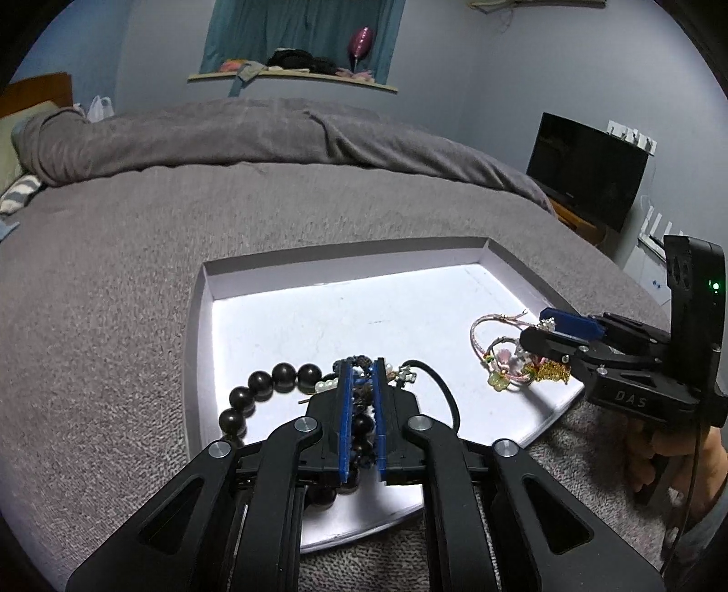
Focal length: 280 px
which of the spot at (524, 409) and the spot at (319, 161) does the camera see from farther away spot at (319, 161)
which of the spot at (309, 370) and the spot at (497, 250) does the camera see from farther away spot at (497, 250)
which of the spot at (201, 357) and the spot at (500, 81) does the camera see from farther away spot at (500, 81)
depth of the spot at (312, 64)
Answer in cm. 157.9
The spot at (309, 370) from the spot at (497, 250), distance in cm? 24.2
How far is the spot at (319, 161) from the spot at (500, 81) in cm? 208.8
